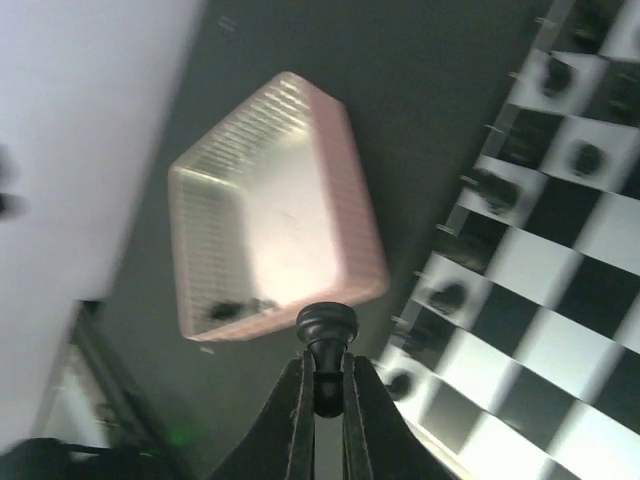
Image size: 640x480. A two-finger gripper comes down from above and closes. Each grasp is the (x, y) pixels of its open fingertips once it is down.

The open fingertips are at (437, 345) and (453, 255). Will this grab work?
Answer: No

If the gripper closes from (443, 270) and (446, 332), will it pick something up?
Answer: Yes

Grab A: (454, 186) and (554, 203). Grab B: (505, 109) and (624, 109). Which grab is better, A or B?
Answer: A

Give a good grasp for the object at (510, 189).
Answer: [[476, 220], [526, 167]]

